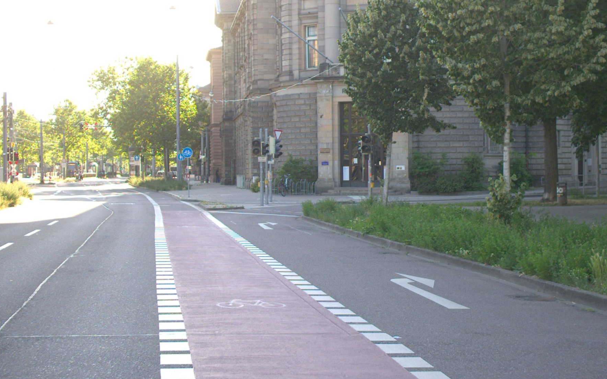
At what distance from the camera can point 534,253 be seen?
1784 cm

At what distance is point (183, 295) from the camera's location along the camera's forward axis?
1418cm

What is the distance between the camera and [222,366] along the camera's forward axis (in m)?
8.99

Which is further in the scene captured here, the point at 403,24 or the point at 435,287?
the point at 403,24

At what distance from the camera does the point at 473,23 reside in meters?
23.1

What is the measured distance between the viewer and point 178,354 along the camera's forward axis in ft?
31.5

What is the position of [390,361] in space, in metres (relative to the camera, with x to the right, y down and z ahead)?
(0.70, 1.37, 9.45)

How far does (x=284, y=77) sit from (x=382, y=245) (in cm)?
5445

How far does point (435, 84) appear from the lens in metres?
36.8

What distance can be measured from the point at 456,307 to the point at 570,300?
1.95 meters

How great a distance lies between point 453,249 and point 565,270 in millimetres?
5632

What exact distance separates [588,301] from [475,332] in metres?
3.45

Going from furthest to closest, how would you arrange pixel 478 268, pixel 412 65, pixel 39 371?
pixel 412 65 > pixel 478 268 > pixel 39 371

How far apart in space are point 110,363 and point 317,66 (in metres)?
63.6

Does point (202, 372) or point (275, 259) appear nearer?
point (202, 372)

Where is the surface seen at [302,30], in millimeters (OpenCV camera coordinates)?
(-58, -9812, 72864)

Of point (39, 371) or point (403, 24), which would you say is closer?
point (39, 371)

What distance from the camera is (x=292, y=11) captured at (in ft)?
240

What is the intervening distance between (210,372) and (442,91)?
2923cm

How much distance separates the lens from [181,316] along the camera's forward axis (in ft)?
39.9

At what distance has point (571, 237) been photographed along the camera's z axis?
17596mm

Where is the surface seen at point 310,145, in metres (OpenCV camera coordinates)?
(0.40, -2.70, 71.89)

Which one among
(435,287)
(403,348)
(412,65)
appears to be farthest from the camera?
(412,65)
